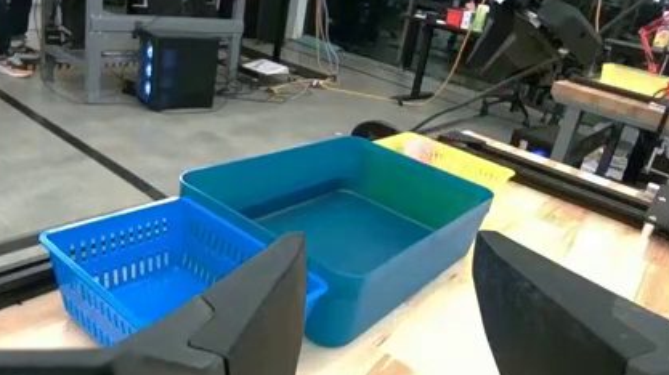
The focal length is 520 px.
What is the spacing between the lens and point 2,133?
2.633 m

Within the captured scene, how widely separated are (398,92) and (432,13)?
79.5 centimetres

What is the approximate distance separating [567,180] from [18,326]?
72.5cm

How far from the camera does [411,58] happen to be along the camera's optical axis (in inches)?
194.26

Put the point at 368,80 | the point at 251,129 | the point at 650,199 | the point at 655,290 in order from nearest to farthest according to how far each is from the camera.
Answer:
the point at 655,290 → the point at 650,199 → the point at 251,129 → the point at 368,80

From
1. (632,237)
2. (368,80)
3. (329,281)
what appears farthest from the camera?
(368,80)

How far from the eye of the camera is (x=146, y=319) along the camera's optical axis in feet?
1.158

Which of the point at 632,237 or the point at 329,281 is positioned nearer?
the point at 329,281

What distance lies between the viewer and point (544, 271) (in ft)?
0.274

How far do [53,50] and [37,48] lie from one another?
22.2 centimetres

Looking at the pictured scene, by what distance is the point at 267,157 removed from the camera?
0.503 m

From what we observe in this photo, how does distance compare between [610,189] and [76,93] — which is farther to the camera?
[76,93]

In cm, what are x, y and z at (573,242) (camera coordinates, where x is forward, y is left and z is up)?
(60.1, -28.0, -6.4)

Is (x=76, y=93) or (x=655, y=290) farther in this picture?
(x=76, y=93)

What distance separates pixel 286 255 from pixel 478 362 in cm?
33.2

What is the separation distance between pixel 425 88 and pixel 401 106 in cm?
46.9

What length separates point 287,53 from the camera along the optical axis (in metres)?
5.187

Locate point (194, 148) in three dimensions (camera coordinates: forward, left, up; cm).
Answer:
(289.6, 77.0, 22.1)

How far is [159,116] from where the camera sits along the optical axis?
10.862ft

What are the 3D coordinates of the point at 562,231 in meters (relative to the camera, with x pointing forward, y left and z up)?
(0.625, -0.277, -0.053)

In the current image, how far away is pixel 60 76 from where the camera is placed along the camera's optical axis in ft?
11.989

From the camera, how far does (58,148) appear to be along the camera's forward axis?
260.9 cm

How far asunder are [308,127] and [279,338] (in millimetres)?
3557
